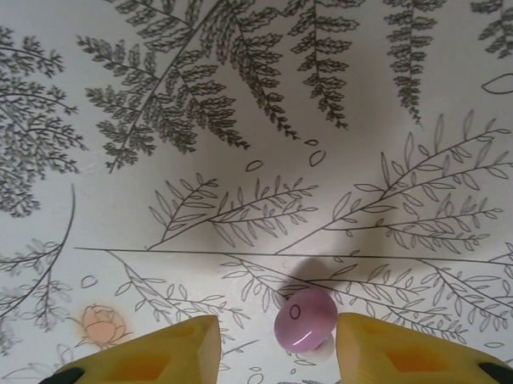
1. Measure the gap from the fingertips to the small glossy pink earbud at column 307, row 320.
Something like 0.009 meters.
